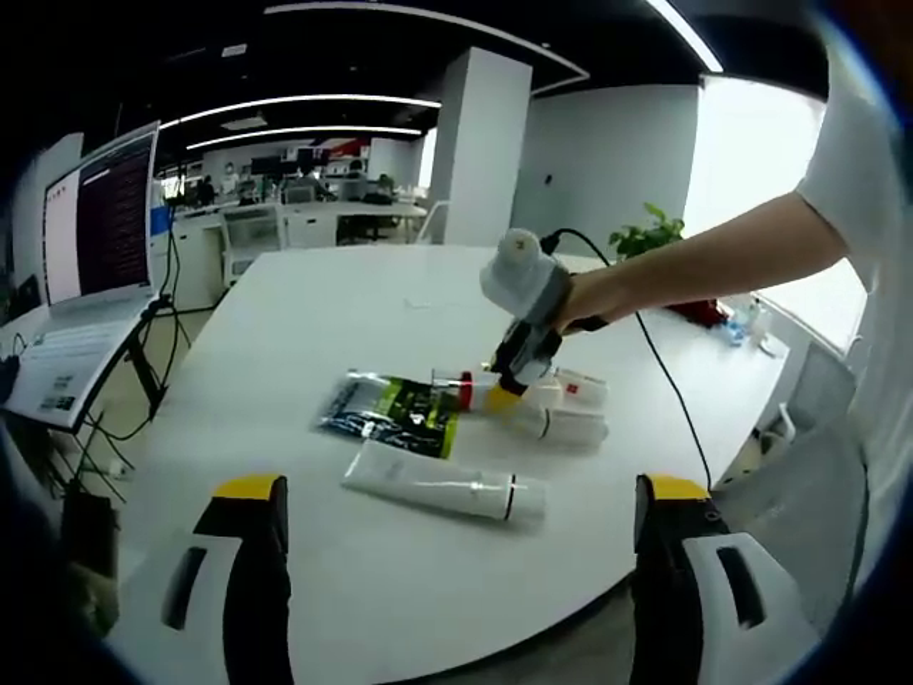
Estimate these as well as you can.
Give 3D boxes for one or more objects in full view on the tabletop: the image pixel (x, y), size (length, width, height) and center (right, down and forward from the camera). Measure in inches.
- white tube: [378, 468], [7.3, 1.9, 1.2], [-0.5, 5.1, 9.9] in

